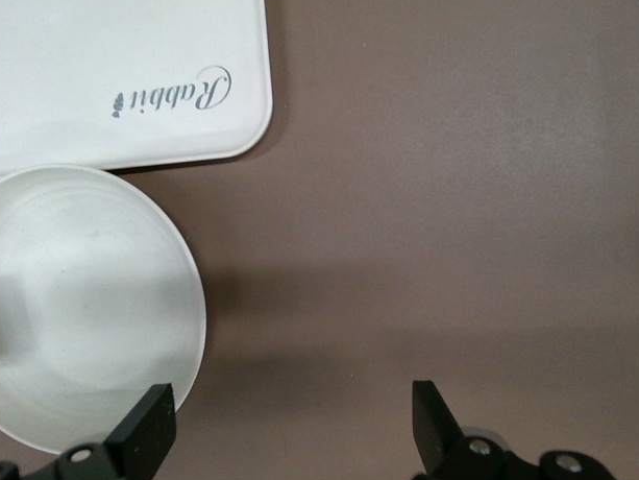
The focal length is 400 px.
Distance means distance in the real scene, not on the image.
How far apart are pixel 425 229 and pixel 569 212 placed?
0.285ft

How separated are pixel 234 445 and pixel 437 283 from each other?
0.595ft

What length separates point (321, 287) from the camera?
26.9 cm

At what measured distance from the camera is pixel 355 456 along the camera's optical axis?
0.891ft

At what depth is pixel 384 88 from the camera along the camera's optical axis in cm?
25.6

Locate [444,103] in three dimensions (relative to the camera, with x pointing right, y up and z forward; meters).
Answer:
(0.078, 0.085, 0.252)

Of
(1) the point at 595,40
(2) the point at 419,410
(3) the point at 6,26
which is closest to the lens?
(2) the point at 419,410

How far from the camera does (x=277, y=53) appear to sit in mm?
264

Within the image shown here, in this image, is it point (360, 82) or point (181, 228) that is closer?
point (360, 82)

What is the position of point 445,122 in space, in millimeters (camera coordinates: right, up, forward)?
(79, 73, 252)

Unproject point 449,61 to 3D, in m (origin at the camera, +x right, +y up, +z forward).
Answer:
(0.081, 0.111, 0.250)

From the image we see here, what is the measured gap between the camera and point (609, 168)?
24.1 centimetres

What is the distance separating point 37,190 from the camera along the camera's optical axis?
28.1 centimetres

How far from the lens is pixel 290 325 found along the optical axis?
27.3 cm

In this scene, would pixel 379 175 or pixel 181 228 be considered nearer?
pixel 379 175

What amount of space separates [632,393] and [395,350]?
5.76 inches

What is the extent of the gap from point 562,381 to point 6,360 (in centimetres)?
38.7

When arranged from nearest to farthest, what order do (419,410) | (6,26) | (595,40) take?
1. (419,410)
2. (595,40)
3. (6,26)

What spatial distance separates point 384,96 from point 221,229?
0.452ft

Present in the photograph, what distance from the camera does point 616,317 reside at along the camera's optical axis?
0.245 metres

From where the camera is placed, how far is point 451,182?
25.4cm

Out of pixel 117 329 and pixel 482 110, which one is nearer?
pixel 482 110
